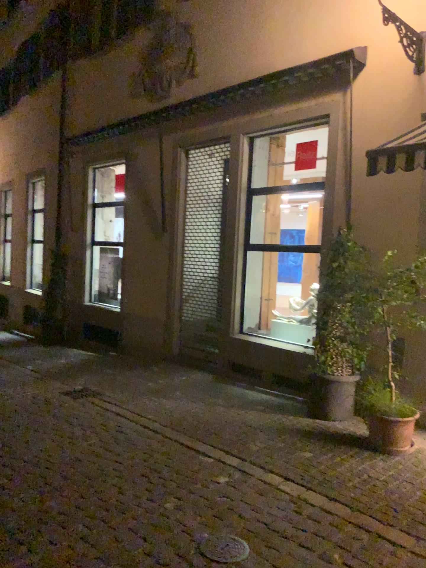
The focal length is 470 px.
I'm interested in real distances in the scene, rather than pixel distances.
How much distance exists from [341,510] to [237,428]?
64.1 inches

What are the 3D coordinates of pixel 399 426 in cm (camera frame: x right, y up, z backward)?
(169, -134, -427)

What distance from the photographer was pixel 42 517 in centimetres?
310

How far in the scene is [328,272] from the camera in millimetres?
4695

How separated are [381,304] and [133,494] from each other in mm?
2725

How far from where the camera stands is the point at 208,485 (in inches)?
145

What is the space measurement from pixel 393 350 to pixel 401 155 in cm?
182

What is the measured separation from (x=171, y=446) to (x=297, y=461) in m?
1.17

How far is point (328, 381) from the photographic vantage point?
184 inches

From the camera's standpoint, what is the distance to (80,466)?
3.93 meters

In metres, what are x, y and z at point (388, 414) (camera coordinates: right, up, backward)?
(1.56, -1.22, -4.20)

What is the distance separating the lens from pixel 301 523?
3.19m

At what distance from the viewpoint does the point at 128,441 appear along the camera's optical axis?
4516mm

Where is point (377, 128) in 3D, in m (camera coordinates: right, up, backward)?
(1.46, 1.32, -4.19)

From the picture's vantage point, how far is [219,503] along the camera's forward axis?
341cm

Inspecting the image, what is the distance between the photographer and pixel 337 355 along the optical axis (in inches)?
172
